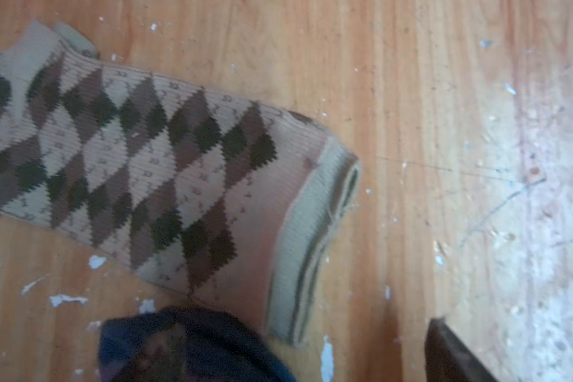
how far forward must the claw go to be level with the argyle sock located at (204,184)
5.9 cm.
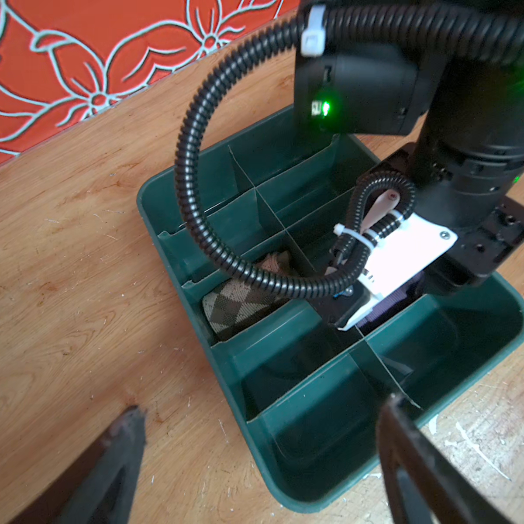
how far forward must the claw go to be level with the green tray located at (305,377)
14.7 cm.
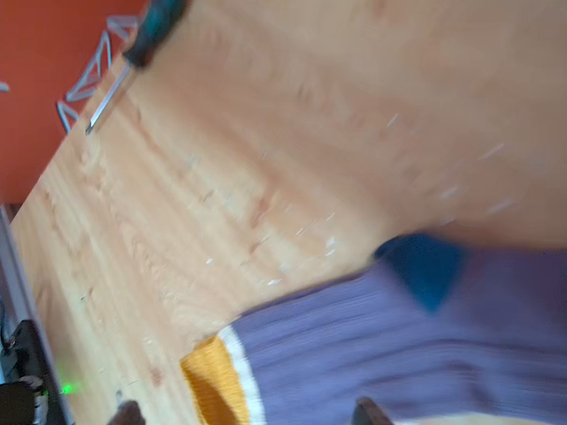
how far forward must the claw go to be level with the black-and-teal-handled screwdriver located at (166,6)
36.7 cm.
